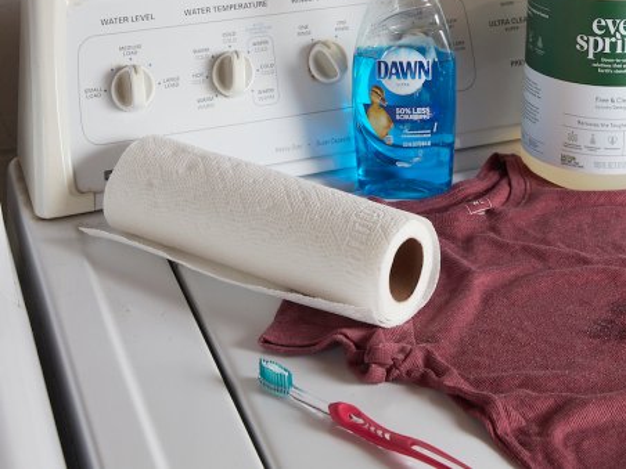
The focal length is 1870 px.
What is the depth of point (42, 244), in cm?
153.4
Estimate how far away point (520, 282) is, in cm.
146.7
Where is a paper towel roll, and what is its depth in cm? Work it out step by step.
Pixel: (273, 231)
Opposite edges: (110, 181), (436, 281)
Apparent size = sqrt((436 - 110)^2 + (281 - 181)^2) = 341 px
True size: about 26.4 cm
Depth = focal length * true size / apparent size = 1870 * 26.4 / 341 = 144.8 cm
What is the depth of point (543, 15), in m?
1.58
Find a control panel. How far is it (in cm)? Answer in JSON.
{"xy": [256, 46], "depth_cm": 160.0}
